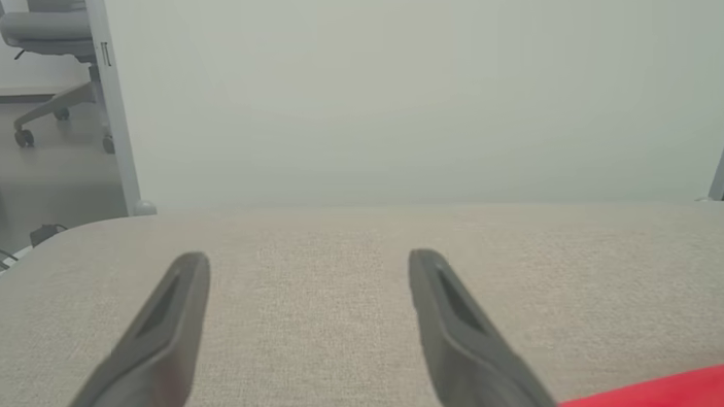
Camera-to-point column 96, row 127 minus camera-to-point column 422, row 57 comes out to one hundred fifty-seven centimetres.
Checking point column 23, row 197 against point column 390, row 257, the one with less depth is point column 390, row 257.
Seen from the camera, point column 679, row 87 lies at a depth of eighty-one centimetres.
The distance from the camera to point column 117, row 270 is forty centimetres.
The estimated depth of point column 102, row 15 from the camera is seventy-two centimetres.
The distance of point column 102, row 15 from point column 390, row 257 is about sixty centimetres.
